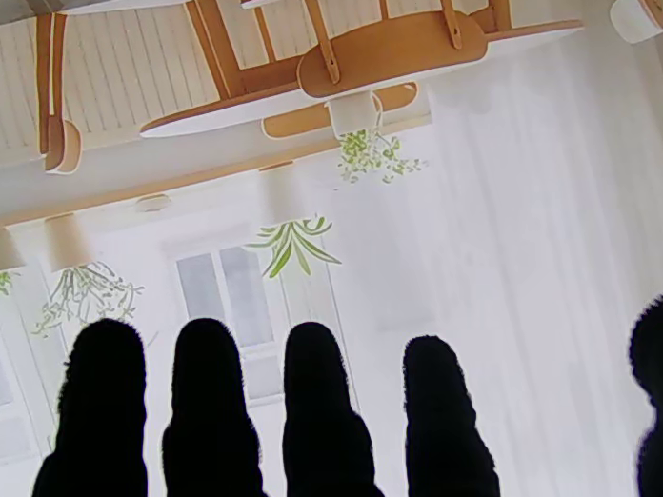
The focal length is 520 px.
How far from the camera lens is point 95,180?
490mm

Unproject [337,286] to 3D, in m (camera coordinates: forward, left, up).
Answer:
(0.482, -0.007, -0.035)

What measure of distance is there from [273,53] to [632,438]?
49.2 cm

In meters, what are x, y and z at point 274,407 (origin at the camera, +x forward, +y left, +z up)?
(0.485, 0.052, -0.147)

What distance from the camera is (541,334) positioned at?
472 mm

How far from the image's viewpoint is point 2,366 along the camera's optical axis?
495 mm

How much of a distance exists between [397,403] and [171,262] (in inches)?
9.81

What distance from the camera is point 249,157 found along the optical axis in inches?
19.43

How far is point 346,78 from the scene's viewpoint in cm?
48.5

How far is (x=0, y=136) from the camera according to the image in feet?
1.558

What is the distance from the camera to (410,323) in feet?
1.562

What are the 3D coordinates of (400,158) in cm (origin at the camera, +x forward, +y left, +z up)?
(47.9, -6.5, 8.3)

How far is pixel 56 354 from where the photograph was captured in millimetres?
500

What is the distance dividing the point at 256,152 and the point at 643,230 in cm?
36.8

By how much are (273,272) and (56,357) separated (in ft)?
0.720

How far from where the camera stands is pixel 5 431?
499 millimetres

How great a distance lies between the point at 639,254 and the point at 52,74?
55.8cm

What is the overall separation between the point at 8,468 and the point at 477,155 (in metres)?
0.530
